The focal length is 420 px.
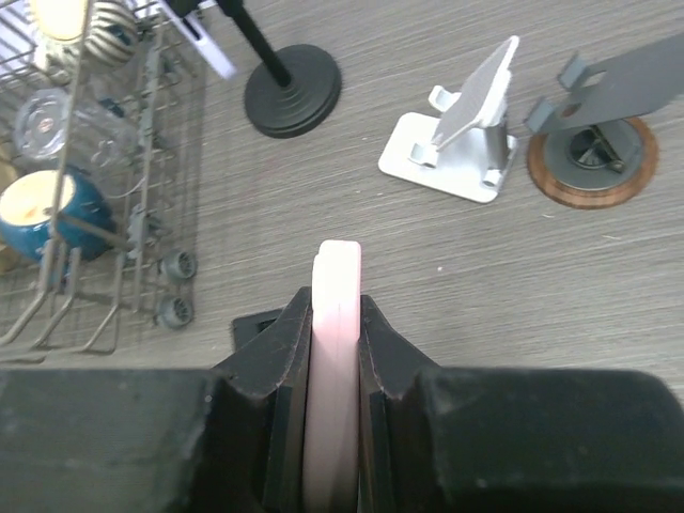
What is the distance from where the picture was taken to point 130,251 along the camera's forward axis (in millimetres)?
360

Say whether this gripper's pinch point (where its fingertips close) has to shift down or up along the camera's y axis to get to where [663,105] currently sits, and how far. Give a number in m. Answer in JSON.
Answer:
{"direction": "up", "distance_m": 0.097}

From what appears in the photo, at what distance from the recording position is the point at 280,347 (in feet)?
0.304

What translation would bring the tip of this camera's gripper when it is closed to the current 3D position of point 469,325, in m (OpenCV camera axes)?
(0.101, 0.036, 0.177)

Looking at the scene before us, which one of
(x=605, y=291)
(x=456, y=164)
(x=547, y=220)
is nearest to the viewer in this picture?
(x=605, y=291)

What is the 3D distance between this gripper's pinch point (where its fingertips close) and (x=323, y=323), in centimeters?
4.2

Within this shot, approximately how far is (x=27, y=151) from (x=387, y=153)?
32.0cm

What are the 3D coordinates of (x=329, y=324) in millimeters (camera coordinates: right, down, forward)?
(-4, 18, 108)

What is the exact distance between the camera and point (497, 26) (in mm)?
403

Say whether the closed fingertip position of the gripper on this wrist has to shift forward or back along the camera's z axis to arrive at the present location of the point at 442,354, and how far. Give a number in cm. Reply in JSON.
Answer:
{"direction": "forward", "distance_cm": 17.7}

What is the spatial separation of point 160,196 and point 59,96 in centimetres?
11.9

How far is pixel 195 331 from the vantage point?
40.2cm

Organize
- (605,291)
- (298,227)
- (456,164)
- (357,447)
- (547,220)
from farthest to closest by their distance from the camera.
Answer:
1. (298,227)
2. (456,164)
3. (547,220)
4. (605,291)
5. (357,447)

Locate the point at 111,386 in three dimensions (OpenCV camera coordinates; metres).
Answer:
(-0.019, 0.010, 0.033)

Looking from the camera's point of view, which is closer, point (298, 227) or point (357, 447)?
point (357, 447)

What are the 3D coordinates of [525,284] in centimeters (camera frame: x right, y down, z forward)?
(14.1, 2.2, 32.3)

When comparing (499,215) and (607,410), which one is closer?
(607,410)

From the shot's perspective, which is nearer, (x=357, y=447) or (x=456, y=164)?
(x=357, y=447)

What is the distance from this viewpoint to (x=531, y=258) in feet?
1.075

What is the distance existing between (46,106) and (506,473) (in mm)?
462

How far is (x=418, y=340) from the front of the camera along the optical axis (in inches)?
13.19

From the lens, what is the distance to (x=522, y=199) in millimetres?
344

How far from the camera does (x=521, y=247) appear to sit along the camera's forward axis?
1.092 feet

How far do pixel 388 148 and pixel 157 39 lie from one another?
27.0cm

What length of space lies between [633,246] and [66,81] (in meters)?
0.596

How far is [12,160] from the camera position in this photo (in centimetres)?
43.9
